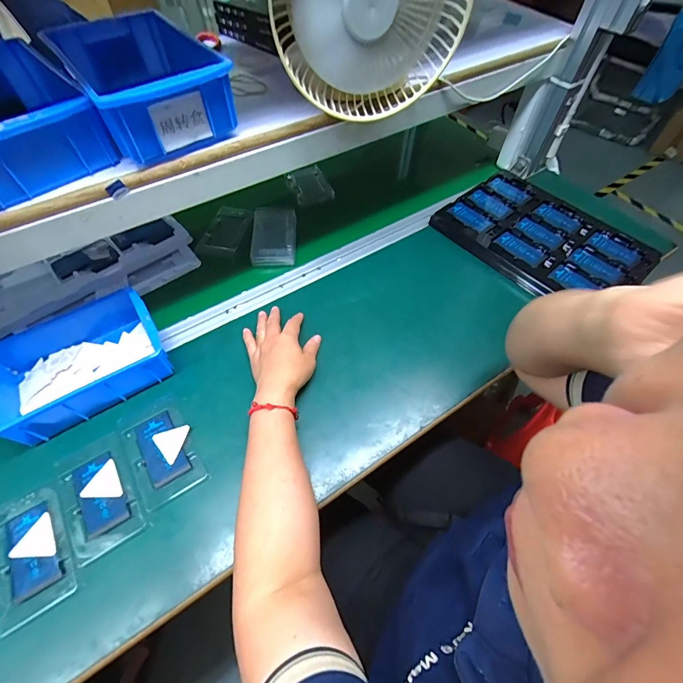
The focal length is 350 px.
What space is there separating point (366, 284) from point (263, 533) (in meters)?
0.390

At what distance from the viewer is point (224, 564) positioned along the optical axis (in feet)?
1.244

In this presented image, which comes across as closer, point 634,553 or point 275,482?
point 634,553

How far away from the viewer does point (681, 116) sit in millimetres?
1538

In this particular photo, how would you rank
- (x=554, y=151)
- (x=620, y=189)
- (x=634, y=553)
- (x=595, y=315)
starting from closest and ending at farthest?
(x=634, y=553) → (x=595, y=315) → (x=554, y=151) → (x=620, y=189)

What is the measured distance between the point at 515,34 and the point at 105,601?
90.4 centimetres

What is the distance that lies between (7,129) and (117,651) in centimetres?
48.1

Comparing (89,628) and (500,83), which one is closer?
(89,628)

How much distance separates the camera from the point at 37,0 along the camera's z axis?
0.705 metres

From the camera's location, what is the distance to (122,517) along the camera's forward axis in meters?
0.390

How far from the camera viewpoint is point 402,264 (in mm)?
620

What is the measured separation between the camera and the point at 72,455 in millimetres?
420

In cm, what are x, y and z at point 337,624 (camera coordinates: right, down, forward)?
(-0.4, 24.3, 29.9)

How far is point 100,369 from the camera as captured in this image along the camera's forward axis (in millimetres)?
476

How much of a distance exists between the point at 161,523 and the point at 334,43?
0.566 meters

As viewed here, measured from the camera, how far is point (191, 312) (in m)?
0.594

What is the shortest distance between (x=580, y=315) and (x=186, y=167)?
0.399 m

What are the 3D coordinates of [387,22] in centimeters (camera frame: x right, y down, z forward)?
(4.7, -32.1, 35.0)

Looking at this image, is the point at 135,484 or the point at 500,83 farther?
the point at 500,83

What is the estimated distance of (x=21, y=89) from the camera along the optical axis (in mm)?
400

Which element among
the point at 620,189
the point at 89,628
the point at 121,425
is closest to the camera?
the point at 89,628

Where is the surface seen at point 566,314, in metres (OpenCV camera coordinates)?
(0.155, -0.019, 0.240)

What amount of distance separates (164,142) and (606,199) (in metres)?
2.018
